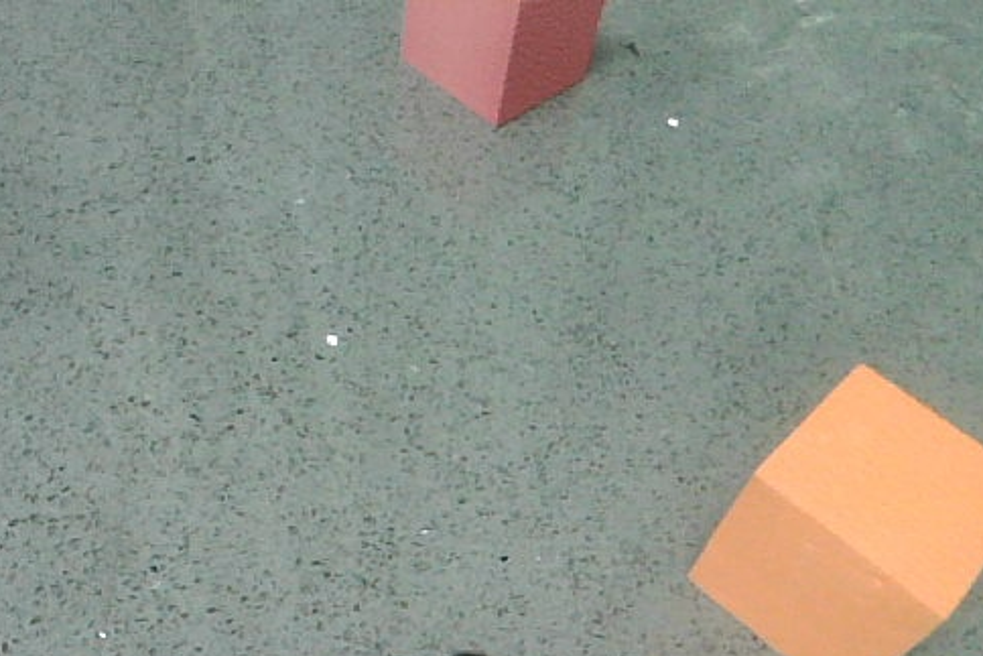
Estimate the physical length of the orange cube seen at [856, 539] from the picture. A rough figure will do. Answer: About 83 mm
